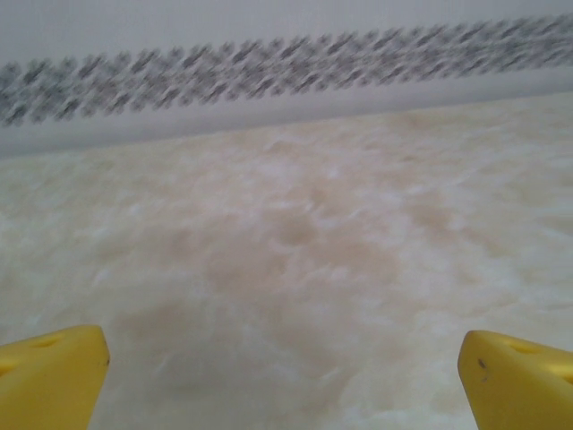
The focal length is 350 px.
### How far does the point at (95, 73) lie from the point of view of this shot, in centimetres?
41.0

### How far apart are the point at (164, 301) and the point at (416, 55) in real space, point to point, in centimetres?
43.5

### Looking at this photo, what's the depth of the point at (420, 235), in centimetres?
32.9

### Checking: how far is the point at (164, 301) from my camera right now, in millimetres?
286

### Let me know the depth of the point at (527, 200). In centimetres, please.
35.9

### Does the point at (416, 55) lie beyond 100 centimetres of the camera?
No.

